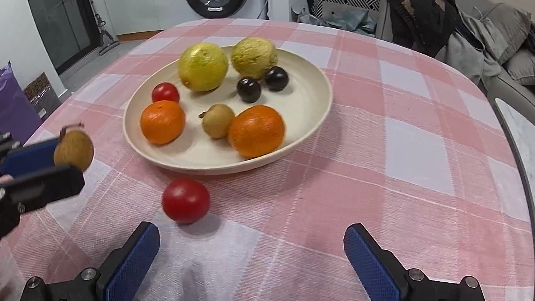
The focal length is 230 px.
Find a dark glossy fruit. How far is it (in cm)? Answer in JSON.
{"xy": [276, 77], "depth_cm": 21.6}
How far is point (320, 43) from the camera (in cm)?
32.0
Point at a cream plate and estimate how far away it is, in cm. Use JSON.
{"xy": [303, 104], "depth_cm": 20.9}
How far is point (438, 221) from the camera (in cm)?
12.6
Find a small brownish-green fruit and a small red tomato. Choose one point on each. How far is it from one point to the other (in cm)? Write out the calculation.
Small brownish-green fruit: at (216, 121), depth ~ 17.2 cm
Small red tomato: at (185, 198), depth ~ 13.1 cm
Offset in the image plane ~ 5.4 cm
Depth offset = 17.2 - 13.1 = 4.1 cm
Straight-line distance = sqrt(offset in the image plane**2 + depth offset**2) = sqrt(5.4**2 + 4.1**2) = 6.8 cm
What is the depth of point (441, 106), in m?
0.209
